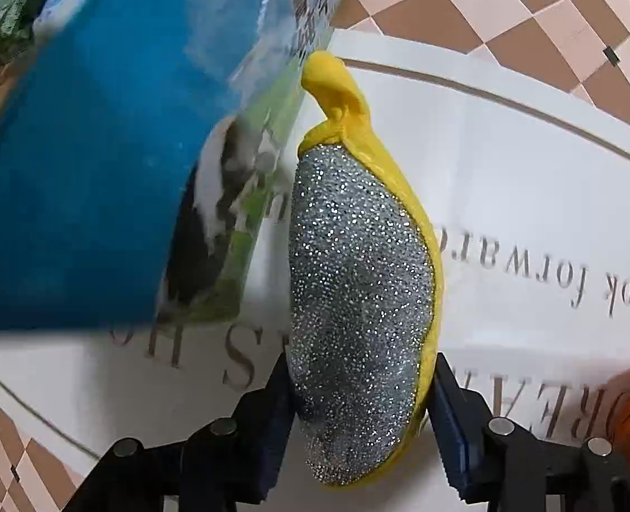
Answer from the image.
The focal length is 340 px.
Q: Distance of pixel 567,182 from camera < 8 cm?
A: nope
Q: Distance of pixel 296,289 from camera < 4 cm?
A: nope
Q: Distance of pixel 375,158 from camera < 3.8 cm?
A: nope
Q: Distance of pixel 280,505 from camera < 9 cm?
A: nope
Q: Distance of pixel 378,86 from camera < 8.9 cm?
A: nope
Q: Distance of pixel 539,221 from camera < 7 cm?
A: nope
